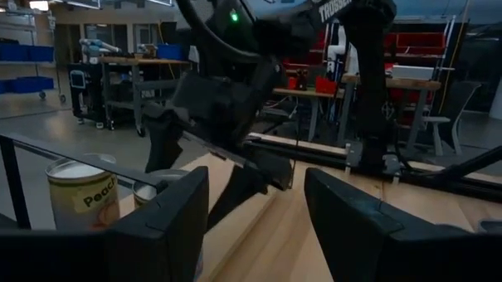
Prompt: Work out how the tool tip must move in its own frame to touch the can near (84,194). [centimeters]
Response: 16.2 to the left / 8.9 down / 13.0 forward

